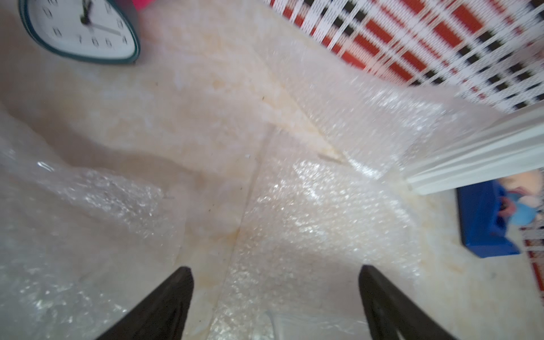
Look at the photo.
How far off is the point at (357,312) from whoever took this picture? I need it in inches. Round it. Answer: About 10 inches
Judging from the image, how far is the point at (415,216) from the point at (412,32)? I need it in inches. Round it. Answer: About 14 inches
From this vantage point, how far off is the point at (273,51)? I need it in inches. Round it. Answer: About 14 inches
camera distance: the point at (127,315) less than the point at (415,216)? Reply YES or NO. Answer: YES
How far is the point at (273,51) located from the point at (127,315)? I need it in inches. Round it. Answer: About 15 inches
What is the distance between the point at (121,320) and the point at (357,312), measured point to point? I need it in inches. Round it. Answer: About 11 inches
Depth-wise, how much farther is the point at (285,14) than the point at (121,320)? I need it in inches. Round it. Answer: About 15 inches
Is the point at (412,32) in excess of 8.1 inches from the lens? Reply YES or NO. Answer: YES
